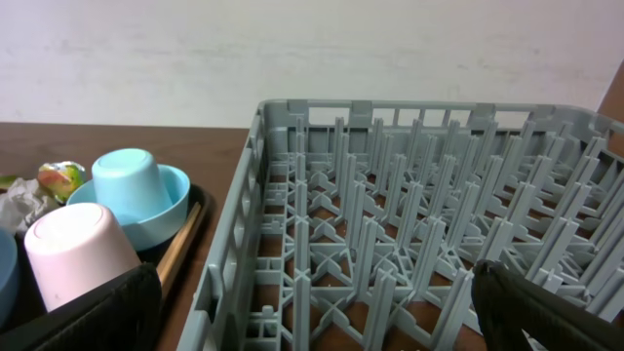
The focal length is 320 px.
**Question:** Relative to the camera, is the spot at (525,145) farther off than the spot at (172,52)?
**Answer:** No.

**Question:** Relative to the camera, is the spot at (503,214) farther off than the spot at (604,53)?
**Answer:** No.

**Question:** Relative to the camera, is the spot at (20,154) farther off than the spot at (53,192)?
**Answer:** Yes.

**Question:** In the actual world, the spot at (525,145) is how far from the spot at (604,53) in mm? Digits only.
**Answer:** 261

